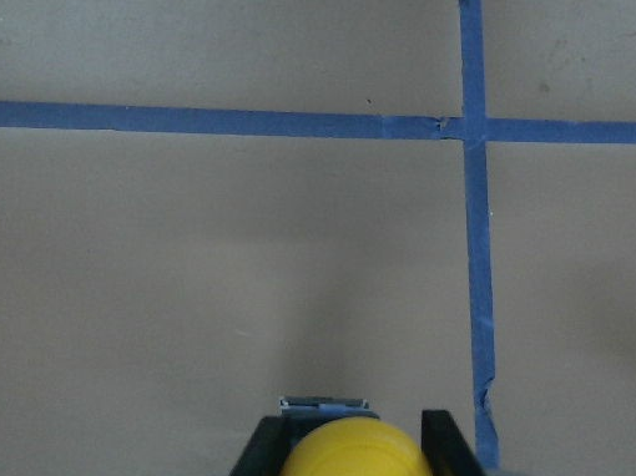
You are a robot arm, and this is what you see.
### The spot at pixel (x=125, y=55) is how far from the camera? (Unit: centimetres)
Maybe 22.7 cm.

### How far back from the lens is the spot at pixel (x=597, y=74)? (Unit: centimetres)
25.9 cm or so.

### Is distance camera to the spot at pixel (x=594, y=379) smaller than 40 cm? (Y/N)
Y

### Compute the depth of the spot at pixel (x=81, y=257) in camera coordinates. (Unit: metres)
It's roughly 0.219 m from the lens.

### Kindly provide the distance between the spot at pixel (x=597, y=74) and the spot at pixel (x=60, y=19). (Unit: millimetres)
It comes to 228 mm.

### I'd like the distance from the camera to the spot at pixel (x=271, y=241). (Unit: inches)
Somewhere near 9.1 in.

